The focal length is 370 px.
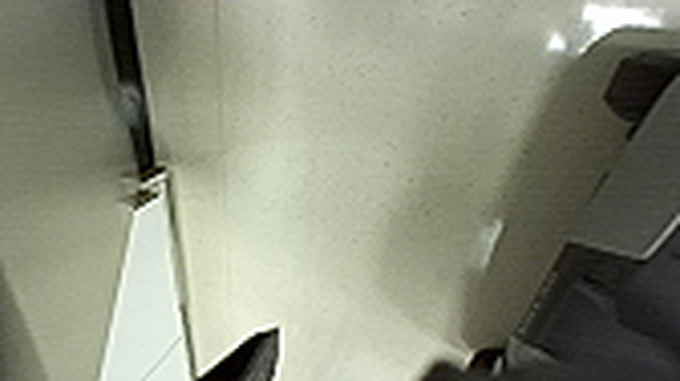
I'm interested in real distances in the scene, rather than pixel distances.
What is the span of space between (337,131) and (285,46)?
18.1 centimetres

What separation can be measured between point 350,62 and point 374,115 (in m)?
0.101

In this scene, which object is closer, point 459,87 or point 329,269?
point 459,87

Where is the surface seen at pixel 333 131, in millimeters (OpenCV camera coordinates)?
(-10, -113, 705)

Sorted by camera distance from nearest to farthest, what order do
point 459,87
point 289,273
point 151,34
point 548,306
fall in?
point 548,306 < point 459,87 < point 151,34 < point 289,273

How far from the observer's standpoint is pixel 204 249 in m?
0.985

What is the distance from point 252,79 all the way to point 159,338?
85.3cm

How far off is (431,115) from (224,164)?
0.469m

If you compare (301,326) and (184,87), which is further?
(301,326)

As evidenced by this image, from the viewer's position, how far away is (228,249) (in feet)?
3.121

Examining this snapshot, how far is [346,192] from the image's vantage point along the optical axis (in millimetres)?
754

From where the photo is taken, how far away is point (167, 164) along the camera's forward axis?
88.9cm

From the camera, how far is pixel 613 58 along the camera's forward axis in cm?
49.2

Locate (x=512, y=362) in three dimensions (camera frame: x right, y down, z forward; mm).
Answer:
(242, 242, 513)

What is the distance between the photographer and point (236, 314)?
1.072m

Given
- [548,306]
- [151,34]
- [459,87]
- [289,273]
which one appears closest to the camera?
[548,306]

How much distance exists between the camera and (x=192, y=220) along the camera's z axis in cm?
95.1

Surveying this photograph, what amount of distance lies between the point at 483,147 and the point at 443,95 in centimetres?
11.2

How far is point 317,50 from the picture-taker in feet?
2.131

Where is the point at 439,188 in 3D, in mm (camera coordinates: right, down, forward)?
(184, -3, 676)

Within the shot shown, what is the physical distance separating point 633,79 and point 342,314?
741 millimetres

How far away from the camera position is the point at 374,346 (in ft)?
3.045

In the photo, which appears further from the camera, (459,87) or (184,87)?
(184,87)
